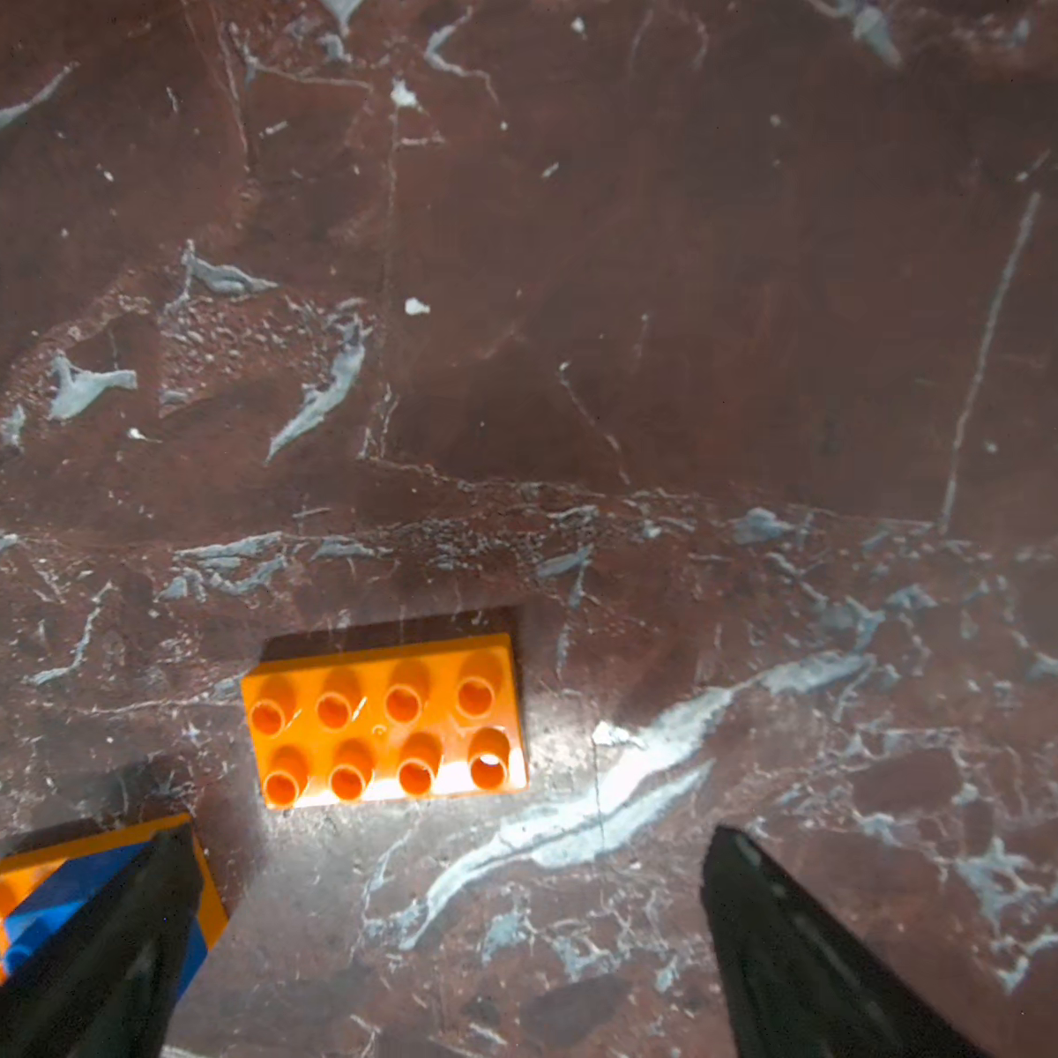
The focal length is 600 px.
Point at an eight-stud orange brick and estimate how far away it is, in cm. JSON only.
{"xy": [385, 719], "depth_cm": 13.7}
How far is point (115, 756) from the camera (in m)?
0.161
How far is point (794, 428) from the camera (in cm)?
12.3
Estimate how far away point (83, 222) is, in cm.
14.1
